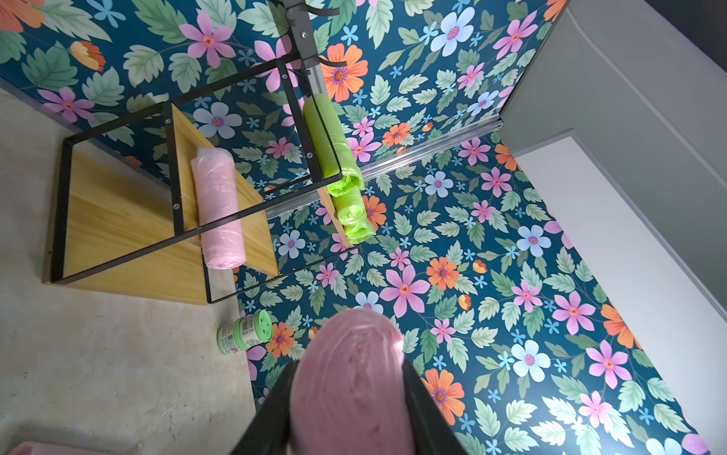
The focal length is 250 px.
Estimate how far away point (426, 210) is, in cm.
80.7
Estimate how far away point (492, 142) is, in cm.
84.3
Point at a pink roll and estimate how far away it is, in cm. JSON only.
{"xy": [349, 416], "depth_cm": 6.9}
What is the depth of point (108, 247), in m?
0.385
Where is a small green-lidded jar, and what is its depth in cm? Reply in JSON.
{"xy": [248, 332], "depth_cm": 56.5}
